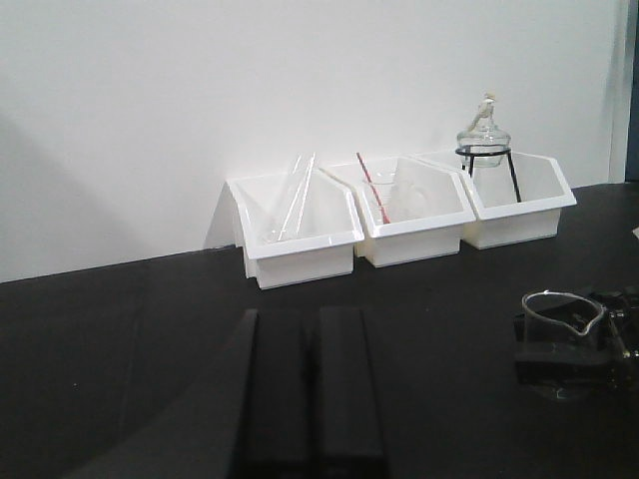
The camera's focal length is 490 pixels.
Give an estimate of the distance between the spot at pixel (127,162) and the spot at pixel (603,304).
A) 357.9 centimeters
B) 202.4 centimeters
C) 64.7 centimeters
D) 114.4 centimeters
C) 64.7 centimeters
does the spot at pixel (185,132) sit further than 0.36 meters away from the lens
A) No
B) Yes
B) Yes
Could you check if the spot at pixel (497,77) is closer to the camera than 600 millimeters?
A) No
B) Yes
A) No
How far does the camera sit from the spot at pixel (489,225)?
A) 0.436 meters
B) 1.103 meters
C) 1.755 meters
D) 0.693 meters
D) 0.693 meters
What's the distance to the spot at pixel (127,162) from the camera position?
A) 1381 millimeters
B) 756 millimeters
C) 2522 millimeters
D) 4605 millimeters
B) 756 millimeters
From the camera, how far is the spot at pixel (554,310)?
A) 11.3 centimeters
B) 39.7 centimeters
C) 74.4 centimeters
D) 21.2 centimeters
B) 39.7 centimeters
